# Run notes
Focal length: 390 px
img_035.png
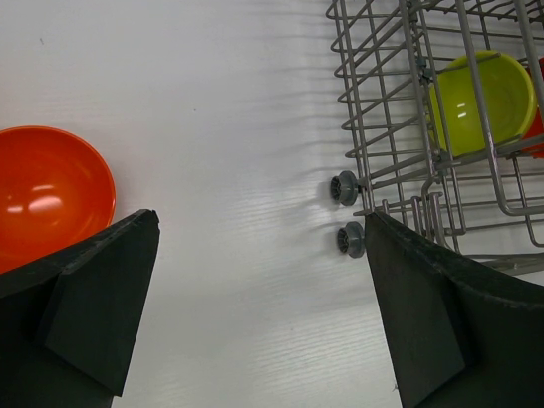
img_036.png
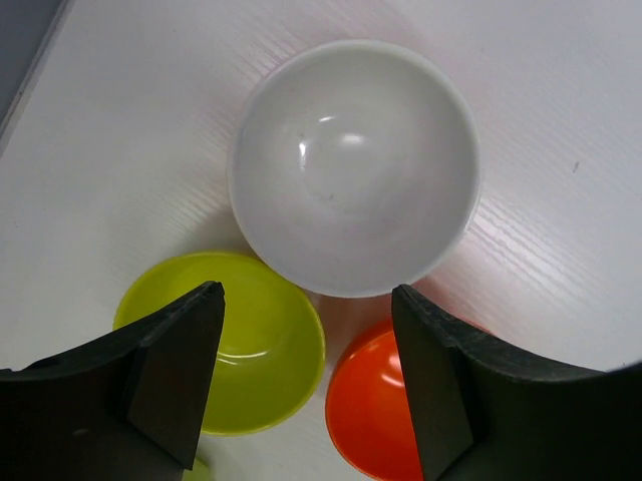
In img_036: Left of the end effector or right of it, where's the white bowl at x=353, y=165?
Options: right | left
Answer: right
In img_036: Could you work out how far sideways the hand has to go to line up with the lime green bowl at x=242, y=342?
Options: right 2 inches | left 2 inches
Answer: left 2 inches
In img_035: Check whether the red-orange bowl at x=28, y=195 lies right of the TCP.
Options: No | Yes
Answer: No
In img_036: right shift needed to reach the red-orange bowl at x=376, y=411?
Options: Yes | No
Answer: Yes
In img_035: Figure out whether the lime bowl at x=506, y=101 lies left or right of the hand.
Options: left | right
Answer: right
